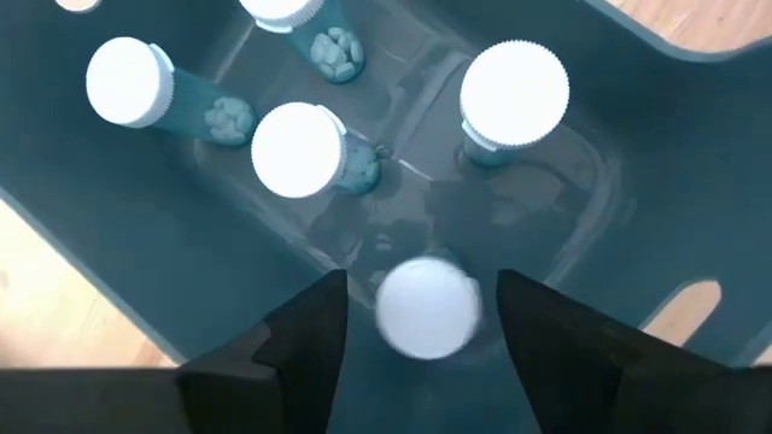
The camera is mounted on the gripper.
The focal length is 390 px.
Prompt: If you removed whichever of the white-capped bottle near column 515, row 78 or the slim bottle near column 146, row 94 is further left in the image, which would remain?
Response: the white-capped bottle

Prompt: To grab the white-capped bottle near column 515, row 78 from the side while staying clear of the slim bottle near column 146, row 94, approach from its left or right side, camera's view?
Response: right

Prompt: If the camera swivels sideways, in which direction, left or right, is the teal bin near column 623, row 211 lost before it is ever centred?
Response: left

